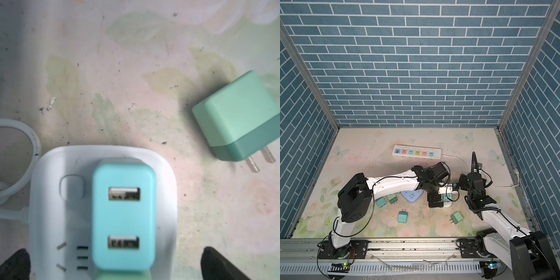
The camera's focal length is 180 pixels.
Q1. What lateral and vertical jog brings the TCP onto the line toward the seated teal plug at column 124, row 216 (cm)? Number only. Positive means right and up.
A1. [0.4, 3.6]

